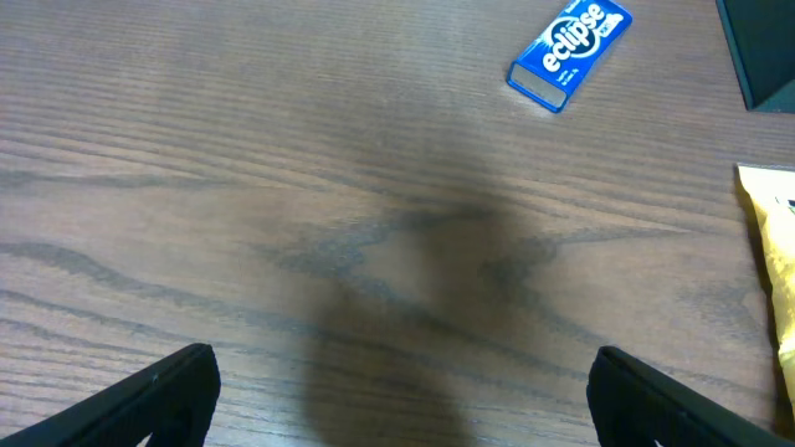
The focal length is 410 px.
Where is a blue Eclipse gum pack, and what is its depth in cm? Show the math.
Pixel: (548, 72)
Opposite edges: (546, 30), (591, 66)
Size in pixels = √((591 − 546)² + (66 − 30)²) = 58 px
True size ≈ 3.4 cm
Depth = focal length × true size / size in pixels = 410 × 3.4 / 58 = 24.0 cm
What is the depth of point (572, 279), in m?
0.204
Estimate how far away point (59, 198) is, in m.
0.221
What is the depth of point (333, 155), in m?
0.231
